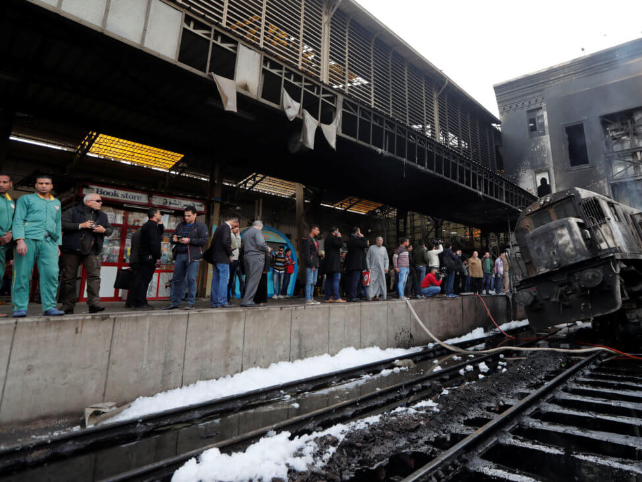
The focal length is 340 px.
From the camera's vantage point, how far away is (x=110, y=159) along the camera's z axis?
12.1 meters

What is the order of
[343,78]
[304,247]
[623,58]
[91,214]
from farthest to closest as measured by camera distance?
1. [623,58]
2. [343,78]
3. [304,247]
4. [91,214]

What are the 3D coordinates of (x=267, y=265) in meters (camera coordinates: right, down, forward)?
(-1.36, 0.64, 9.06)

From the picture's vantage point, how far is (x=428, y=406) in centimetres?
404

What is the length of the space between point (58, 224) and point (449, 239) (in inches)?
865

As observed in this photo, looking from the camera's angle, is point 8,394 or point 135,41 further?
point 135,41

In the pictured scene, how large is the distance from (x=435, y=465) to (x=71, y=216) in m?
5.79

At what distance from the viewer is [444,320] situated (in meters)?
9.30

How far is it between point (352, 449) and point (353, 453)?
61 mm

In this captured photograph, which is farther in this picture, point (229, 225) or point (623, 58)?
point (623, 58)

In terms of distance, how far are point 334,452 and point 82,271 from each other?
9.02 metres

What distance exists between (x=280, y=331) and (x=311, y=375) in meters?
0.95

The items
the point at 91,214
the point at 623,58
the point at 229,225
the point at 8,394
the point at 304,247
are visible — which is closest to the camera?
the point at 8,394

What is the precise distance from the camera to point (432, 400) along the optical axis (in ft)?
14.0

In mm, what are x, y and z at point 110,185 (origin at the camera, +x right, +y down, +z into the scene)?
(-5608, -1481, 9609)

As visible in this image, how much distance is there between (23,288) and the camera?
4.49 metres

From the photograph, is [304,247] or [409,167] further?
[409,167]

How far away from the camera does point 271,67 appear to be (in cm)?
827

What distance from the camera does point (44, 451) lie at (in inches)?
124

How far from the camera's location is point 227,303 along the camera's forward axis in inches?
293

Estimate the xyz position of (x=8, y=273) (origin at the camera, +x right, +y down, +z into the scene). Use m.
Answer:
(-8.66, 0.92, 10.21)

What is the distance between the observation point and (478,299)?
10782mm

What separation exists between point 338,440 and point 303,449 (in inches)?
14.2
